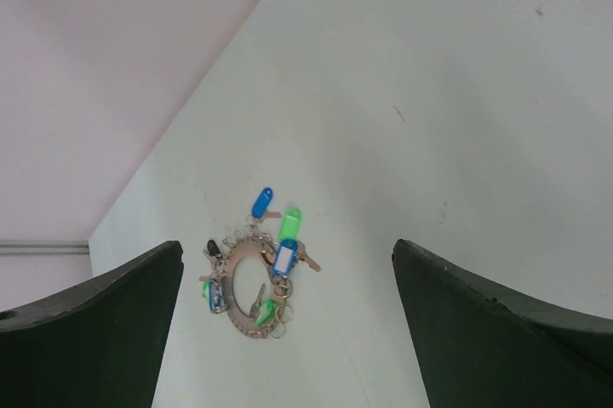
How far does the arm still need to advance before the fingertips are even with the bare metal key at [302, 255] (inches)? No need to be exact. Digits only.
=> 6
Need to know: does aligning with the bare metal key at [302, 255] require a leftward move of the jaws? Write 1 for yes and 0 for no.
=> 0
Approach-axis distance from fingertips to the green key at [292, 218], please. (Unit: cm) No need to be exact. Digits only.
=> 20
